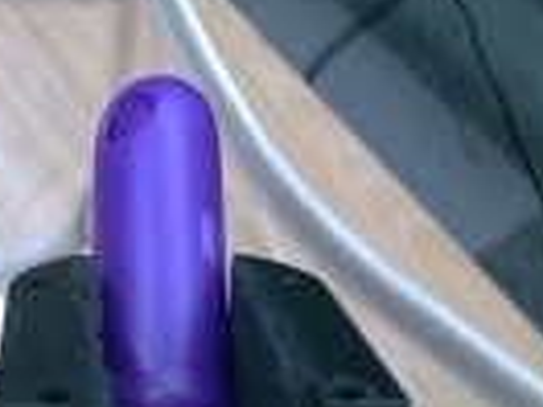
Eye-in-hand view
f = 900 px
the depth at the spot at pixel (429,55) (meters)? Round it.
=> About 1.60 m from the camera.
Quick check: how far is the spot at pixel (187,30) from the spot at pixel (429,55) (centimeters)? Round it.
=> I'd say 148 cm.
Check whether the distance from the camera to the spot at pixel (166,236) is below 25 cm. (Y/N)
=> Y
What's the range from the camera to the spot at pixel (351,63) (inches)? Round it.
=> I'd say 60 in.
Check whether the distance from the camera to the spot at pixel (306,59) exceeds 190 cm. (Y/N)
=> N
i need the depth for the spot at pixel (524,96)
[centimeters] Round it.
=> I'd estimate 161 cm.
